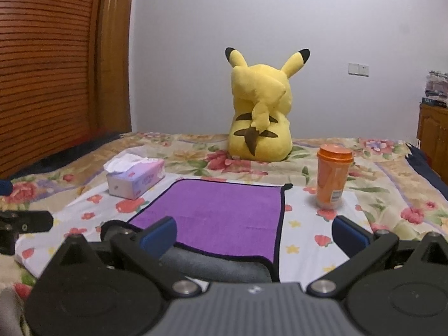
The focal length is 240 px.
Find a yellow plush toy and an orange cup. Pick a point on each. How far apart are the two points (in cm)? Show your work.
Yellow plush toy: pixel (260, 135), depth ≈ 80.3 cm
Orange cup: pixel (334, 158), depth ≈ 46.3 cm
Difference across the image ≈ 16.7 cm
Depth difference = 80.3 - 46.3 = 34.0 cm
Total distance = sqrt(difference across the image^2 + depth difference^2) = sqrt(16.7^2 + 34.0^2) = 37.9 cm
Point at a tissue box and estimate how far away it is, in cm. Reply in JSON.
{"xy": [129, 184], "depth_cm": 49.2}
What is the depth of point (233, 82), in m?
0.791
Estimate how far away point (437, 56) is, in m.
1.398
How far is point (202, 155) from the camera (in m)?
0.914
